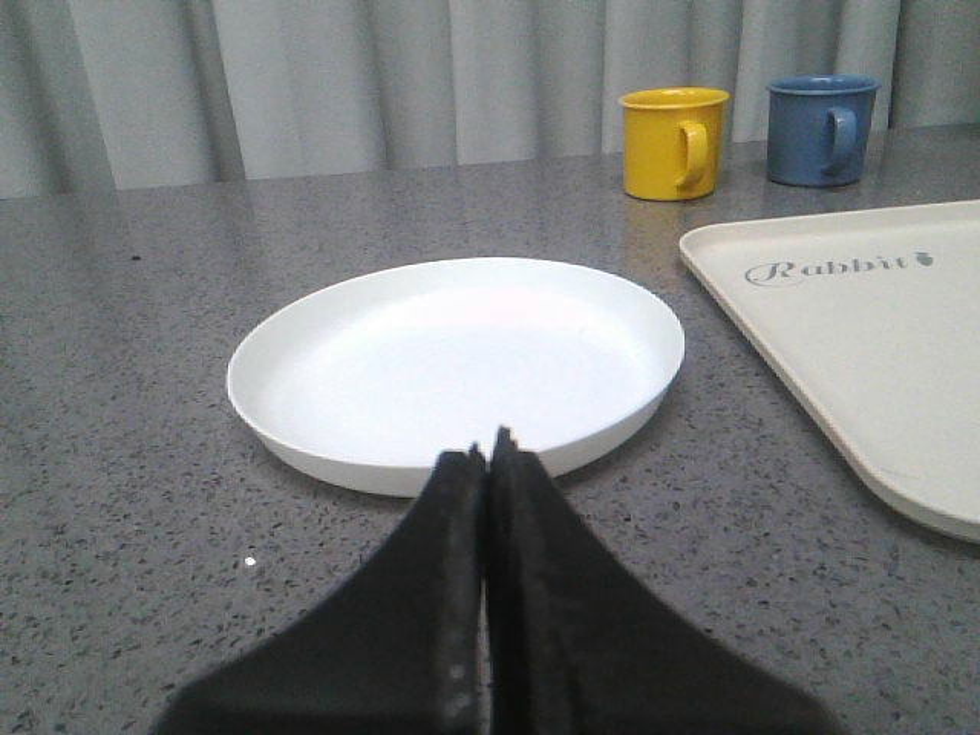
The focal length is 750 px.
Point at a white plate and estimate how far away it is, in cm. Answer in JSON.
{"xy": [395, 366], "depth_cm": 33.5}
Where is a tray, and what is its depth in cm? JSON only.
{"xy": [859, 302], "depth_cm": 35.1}
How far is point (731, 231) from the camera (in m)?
0.44
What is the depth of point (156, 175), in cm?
69.1
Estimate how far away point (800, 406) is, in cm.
28.2
